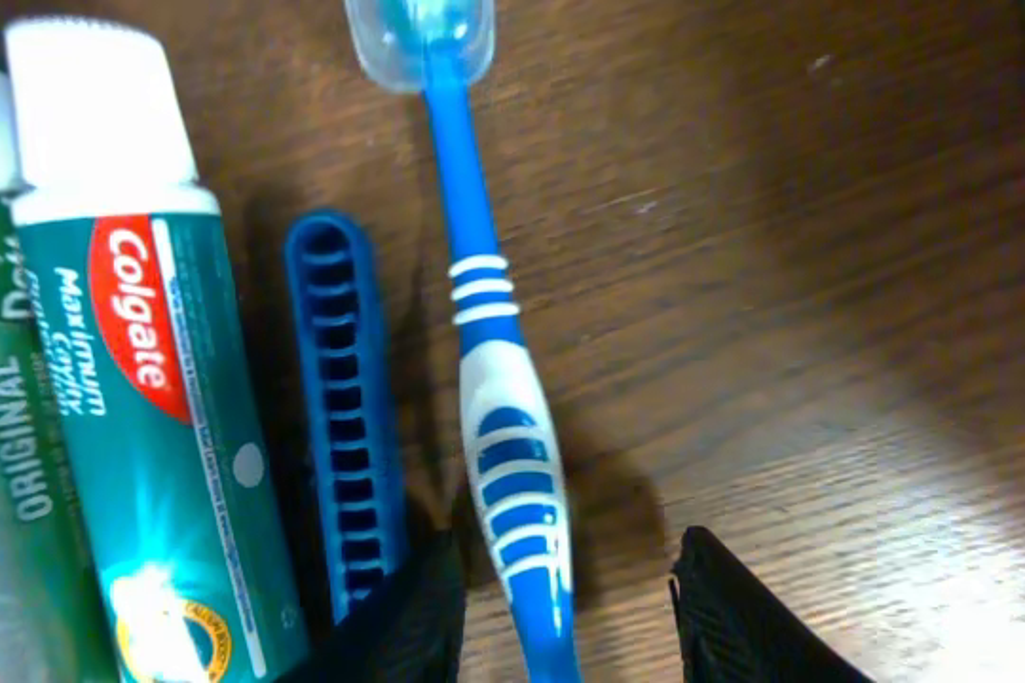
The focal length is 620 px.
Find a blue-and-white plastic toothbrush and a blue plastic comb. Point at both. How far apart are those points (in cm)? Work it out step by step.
Blue-and-white plastic toothbrush: at (488, 361), depth ≈ 8.6 cm
Blue plastic comb: at (336, 427), depth ≈ 9.0 cm
Gap across the image ≈ 2.5 cm
Depth gap = 9.0 − 8.6 = 0.4 cm
Straight-line distance = √(gap across the image² + depth gap²) = √(2.5² + 0.4²) = 2.5 cm
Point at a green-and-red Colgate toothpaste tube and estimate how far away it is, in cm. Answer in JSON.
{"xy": [130, 380], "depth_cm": 7.4}
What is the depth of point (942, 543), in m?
0.106
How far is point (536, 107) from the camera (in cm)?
9.7
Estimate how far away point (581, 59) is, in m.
0.097
